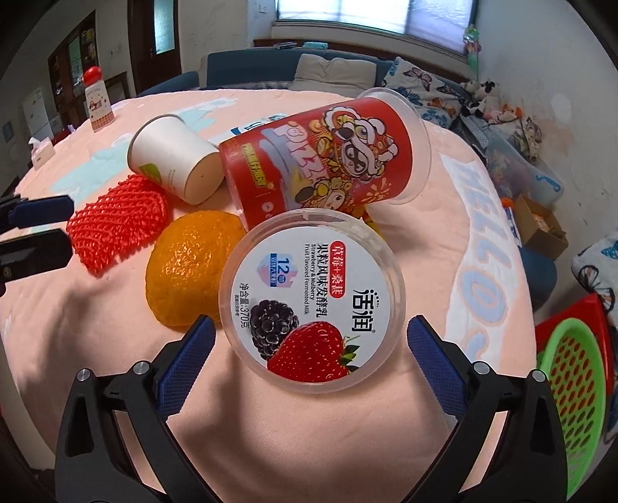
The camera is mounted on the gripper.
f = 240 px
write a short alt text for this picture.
a robot gripper's fingers on either side of a round tub on a cluttered table in a living room.
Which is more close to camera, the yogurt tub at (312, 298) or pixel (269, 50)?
the yogurt tub at (312, 298)
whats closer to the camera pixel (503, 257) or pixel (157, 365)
pixel (157, 365)
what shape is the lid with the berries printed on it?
it's round, like a flat disc.
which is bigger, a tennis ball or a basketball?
a basketball
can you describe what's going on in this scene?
a gripper is reaching over a table with a pinkish cloth, where a tub, an orange fruit, two cups lying on their sides and a red mesh item are grouped together. behind the table there's a dark blue sofa with cushions under a window. a bin of soft toys and a green basket sit off to the right.
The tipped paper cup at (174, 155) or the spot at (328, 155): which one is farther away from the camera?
the tipped paper cup
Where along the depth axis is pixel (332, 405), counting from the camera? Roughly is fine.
11 centimetres
